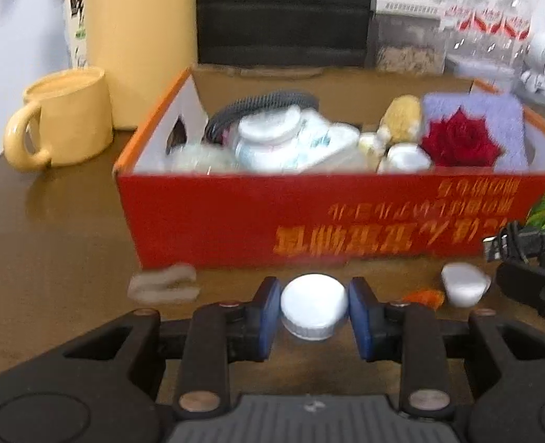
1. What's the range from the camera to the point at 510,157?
10.9 inches.
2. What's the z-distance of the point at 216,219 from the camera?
8.6 inches.
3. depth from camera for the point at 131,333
3.5 inches.
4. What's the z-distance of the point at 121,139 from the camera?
16.1 inches.
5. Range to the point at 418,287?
9.0 inches.
